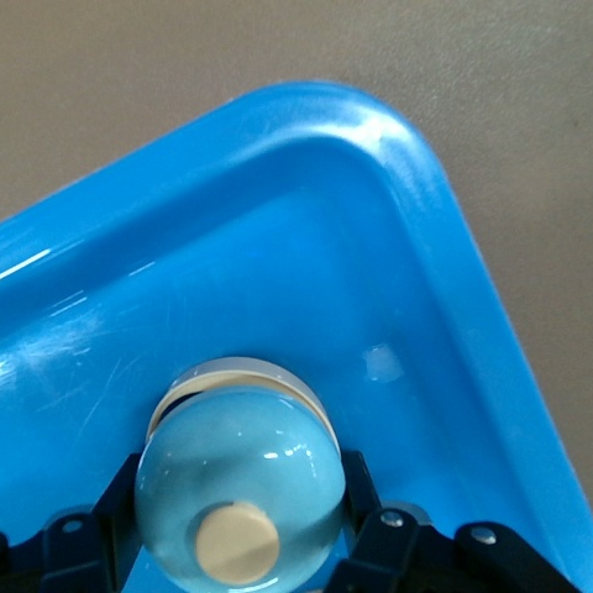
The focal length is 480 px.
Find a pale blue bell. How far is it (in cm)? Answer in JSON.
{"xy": [240, 477], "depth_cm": 11.9}
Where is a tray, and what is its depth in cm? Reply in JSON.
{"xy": [471, 310], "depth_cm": 12.1}
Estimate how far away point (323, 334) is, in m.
0.148
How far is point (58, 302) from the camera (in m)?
0.142
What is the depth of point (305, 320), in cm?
14.8
